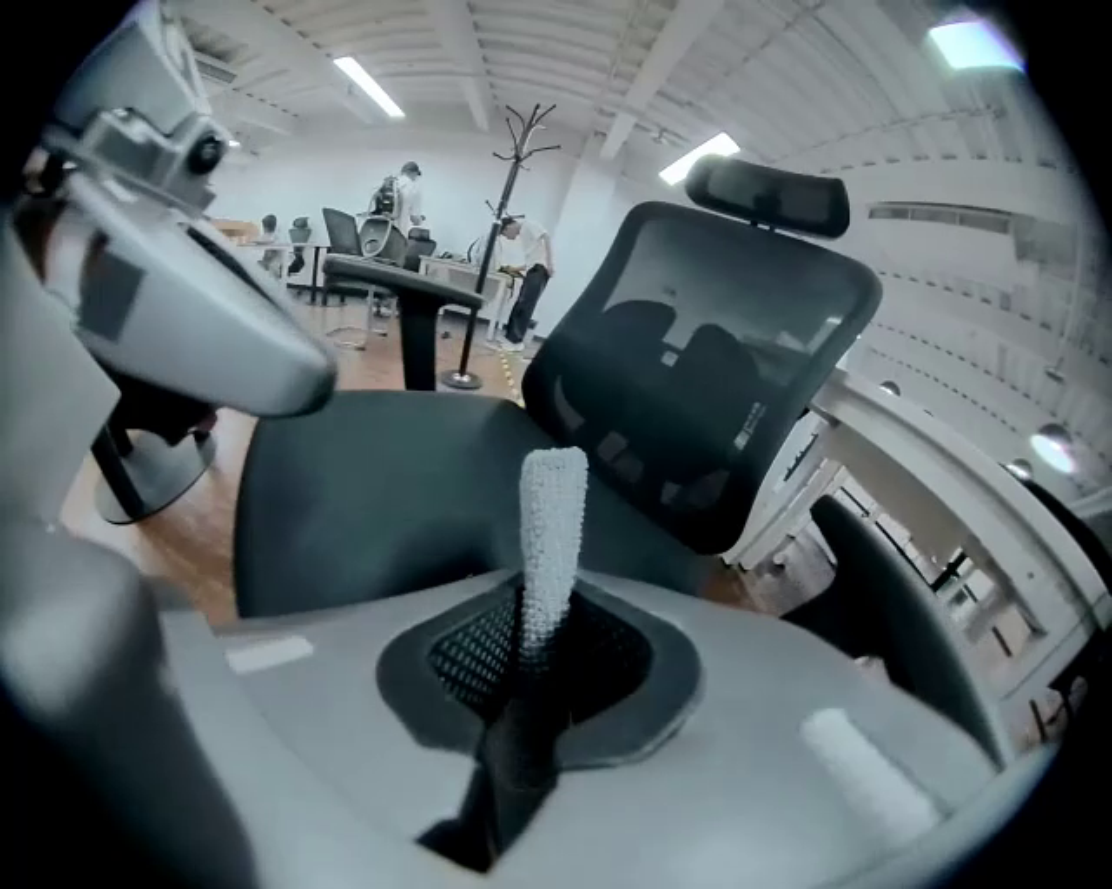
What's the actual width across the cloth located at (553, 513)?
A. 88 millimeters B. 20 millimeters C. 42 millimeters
B
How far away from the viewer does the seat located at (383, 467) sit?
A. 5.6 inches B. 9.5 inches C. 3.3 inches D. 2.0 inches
B
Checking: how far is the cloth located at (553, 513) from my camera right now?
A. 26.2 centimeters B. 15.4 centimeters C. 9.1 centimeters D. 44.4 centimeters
C
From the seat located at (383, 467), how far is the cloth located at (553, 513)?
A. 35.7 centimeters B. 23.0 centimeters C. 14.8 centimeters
B
